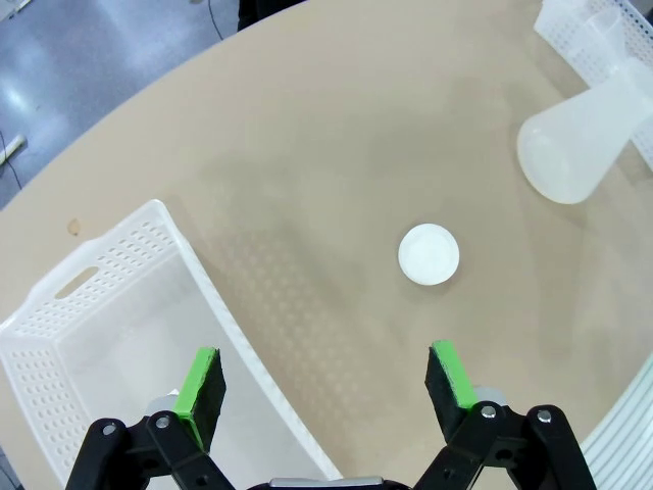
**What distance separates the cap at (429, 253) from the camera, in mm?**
316mm

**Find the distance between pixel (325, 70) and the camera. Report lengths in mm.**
363mm

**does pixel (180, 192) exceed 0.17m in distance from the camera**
yes

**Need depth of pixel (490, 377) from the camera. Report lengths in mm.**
301mm

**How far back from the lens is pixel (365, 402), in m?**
0.296m

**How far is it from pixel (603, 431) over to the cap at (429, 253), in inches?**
11.4in

